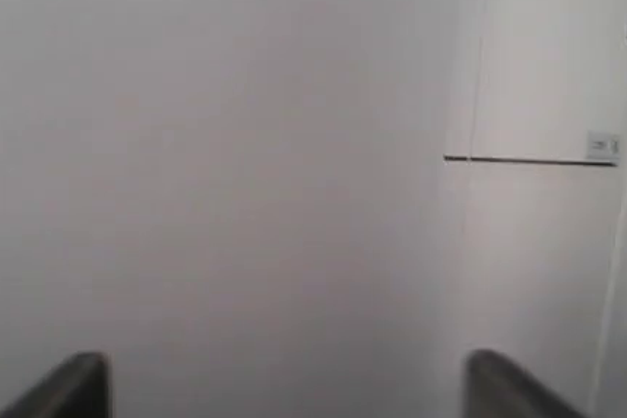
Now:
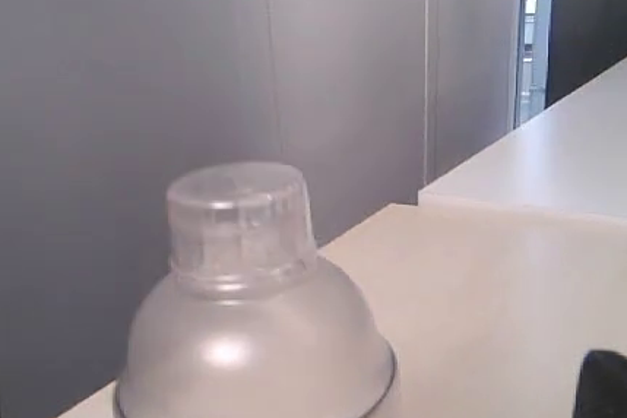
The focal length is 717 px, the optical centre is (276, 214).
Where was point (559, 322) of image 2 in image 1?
out of view
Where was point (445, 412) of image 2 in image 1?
out of view
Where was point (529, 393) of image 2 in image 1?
out of view
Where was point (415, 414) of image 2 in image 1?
out of view
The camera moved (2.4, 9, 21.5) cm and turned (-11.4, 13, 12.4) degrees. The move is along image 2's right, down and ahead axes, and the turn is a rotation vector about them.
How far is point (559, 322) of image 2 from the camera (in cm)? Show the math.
In image 1: out of view, so can't triangulate
Depth by eye: about 56.8 cm
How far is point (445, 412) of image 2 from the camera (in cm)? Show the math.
In image 1: out of view, so can't triangulate
Depth by eye: about 46.7 cm
